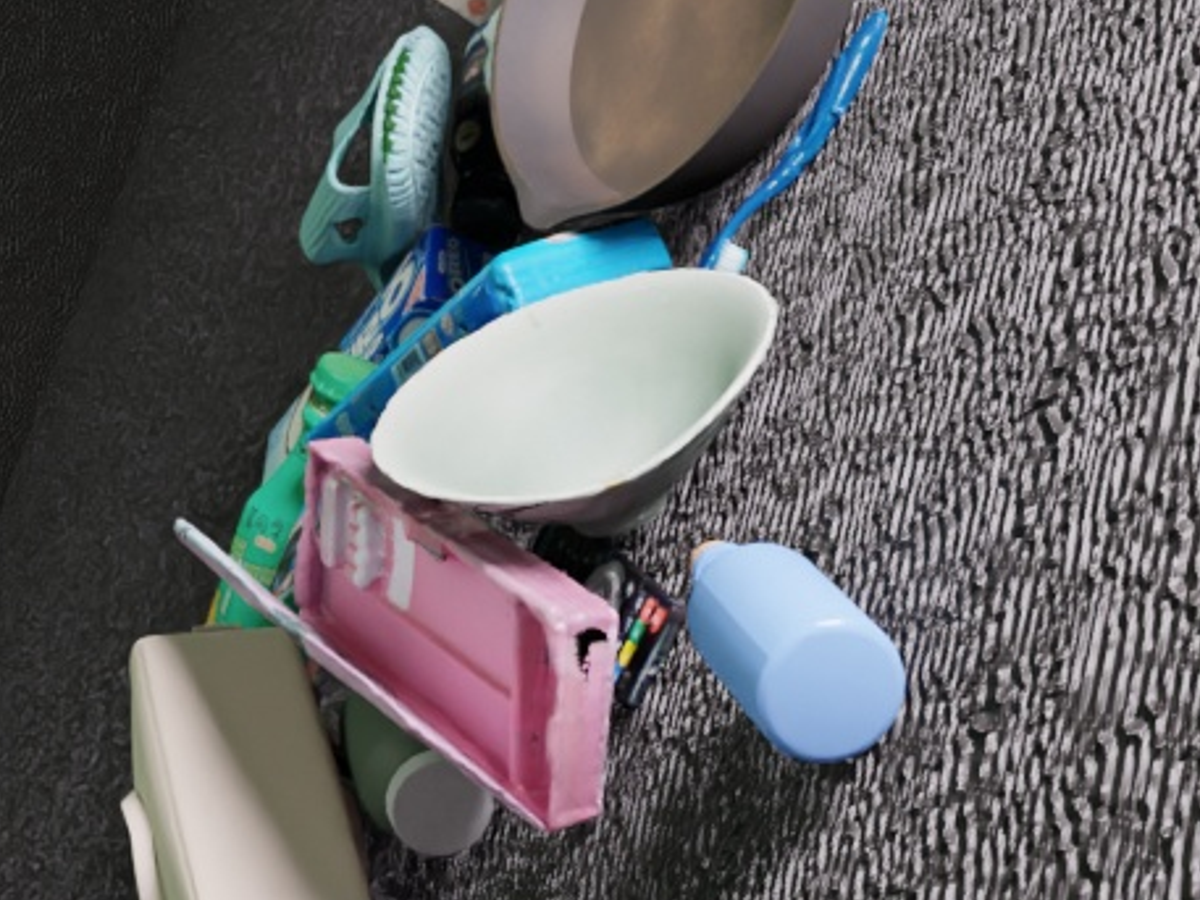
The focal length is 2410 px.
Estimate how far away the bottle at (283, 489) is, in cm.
132.4
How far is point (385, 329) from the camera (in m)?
1.339
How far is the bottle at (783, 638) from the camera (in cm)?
78.8
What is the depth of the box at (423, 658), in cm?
97.4
